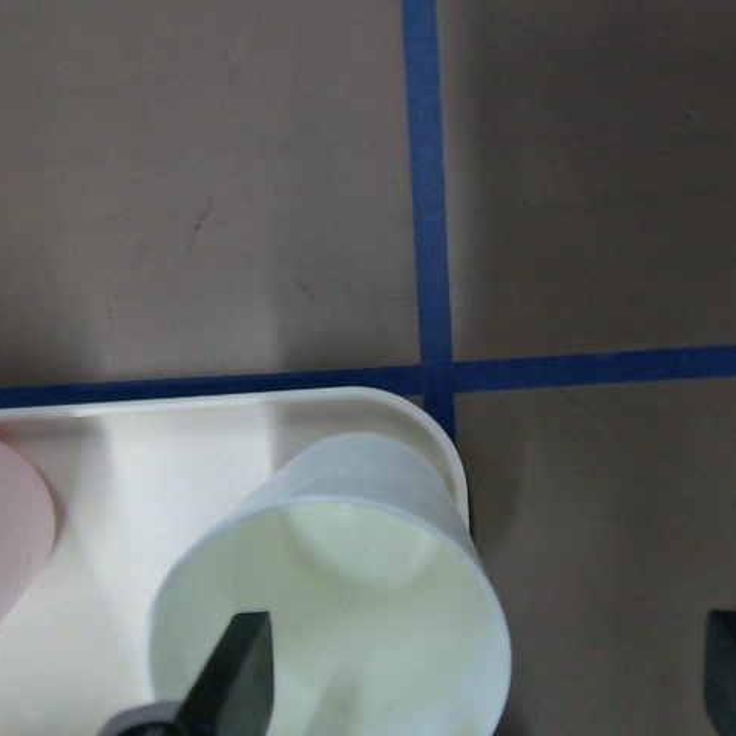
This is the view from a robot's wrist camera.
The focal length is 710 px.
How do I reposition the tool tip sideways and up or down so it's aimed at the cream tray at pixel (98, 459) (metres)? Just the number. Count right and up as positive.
-0.121, 0.022
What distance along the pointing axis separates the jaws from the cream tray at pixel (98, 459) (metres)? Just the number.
0.067
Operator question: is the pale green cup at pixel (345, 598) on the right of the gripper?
No
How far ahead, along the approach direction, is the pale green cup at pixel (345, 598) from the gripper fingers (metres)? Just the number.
0.070
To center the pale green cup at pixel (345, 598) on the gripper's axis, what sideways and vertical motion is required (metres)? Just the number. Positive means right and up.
-0.044, -0.025
